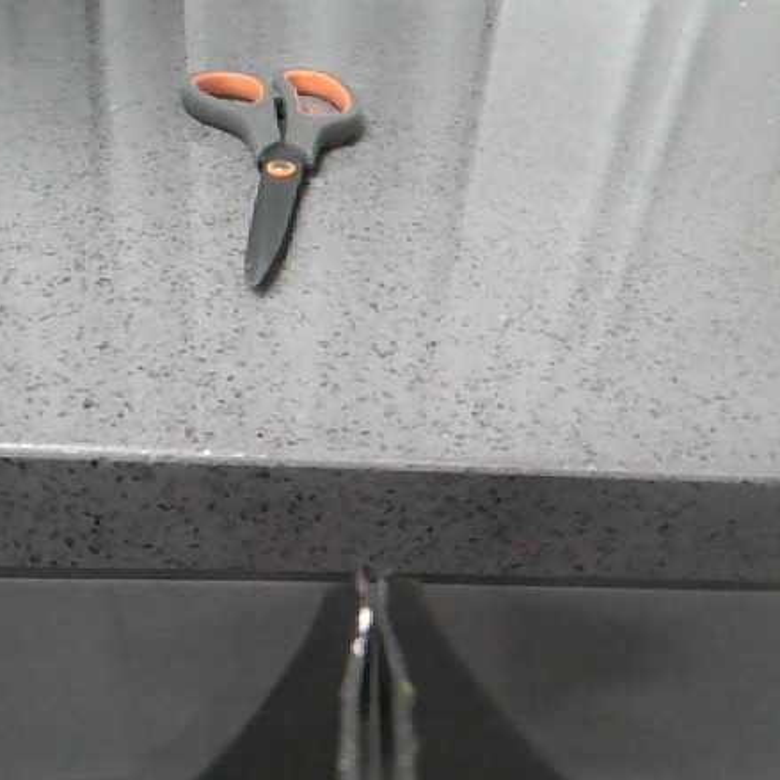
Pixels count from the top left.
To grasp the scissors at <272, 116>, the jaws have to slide left.
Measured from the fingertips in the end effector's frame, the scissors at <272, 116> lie 4.0 cm left, 5.7 cm up and 28.7 cm forward.
